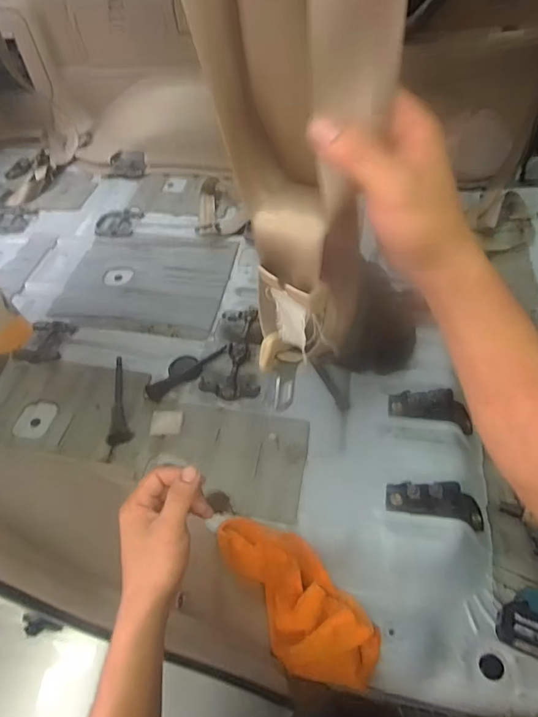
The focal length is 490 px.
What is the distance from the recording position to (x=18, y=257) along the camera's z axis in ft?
4.328

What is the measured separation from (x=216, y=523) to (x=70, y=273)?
2.684 ft

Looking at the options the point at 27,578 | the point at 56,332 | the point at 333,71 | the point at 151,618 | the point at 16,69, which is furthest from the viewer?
the point at 16,69

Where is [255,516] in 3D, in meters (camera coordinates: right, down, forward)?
(-0.024, 0.272, 0.833)

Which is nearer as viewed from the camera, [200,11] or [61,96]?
[200,11]

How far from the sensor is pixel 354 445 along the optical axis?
36.03 inches

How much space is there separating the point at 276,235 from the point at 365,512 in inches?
25.25

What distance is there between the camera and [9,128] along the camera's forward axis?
1720 millimetres

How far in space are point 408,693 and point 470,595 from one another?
18.6 centimetres

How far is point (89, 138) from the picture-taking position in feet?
5.335

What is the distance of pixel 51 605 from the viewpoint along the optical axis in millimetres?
468

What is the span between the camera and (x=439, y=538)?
808 millimetres

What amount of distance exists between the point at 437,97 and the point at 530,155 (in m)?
0.369

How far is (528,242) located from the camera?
1375mm

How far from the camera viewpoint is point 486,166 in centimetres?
147.5

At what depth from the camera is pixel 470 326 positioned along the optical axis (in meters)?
0.313

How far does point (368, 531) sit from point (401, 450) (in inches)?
6.19

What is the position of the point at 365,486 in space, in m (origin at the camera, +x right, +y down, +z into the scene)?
(0.171, 0.227, 0.863)

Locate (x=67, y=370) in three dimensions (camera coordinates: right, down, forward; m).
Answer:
(-0.432, 0.026, 1.044)

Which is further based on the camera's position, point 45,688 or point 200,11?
point 45,688

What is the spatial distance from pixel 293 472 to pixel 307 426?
0.323ft

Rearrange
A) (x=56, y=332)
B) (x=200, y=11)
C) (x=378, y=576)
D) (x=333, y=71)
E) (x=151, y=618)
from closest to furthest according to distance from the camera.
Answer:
(x=200, y=11), (x=333, y=71), (x=151, y=618), (x=378, y=576), (x=56, y=332)

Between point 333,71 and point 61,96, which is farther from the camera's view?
point 61,96
